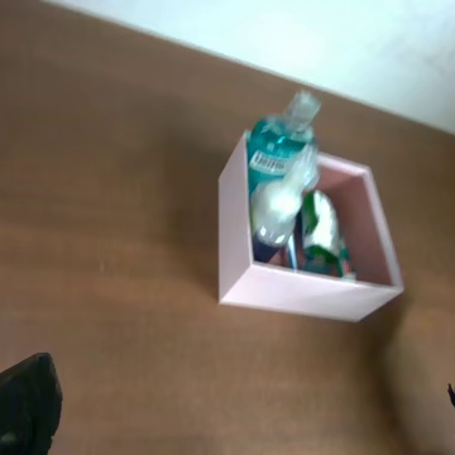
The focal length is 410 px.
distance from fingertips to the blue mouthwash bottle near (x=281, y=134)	40 centimetres.
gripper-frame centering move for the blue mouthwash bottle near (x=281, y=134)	Right by 2 centimetres; down by 4 centimetres.
